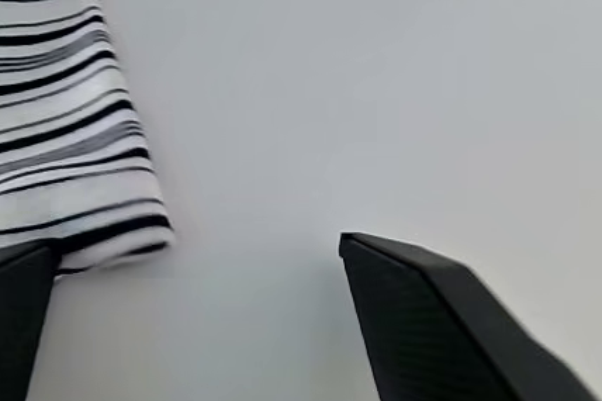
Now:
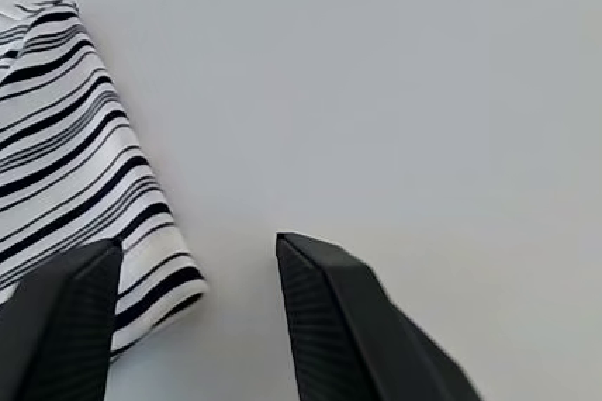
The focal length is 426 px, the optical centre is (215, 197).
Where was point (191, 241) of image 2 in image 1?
[176, 205]
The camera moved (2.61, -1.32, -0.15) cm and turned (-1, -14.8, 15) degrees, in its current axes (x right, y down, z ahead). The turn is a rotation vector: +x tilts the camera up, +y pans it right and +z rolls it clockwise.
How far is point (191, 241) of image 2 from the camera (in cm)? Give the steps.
Same point in image 1: (176, 205)
Lens distortion: small
Corrected for the turn = (176, 205) rotated by (1, 14.8, -15) degrees = (288, 193)
Shift in x = 288 - 191 = 97 px
Pixels from centre = 288 - 215 = 73 px
Depth = (focal length × move right - pixels from centre × move ahead) / shift = (426 × 2.61 - 73 × (-0.15)) / 97 = (1111.86 - (-10.95)) / 97 = 1122.81 / 97 = 11.6 cm
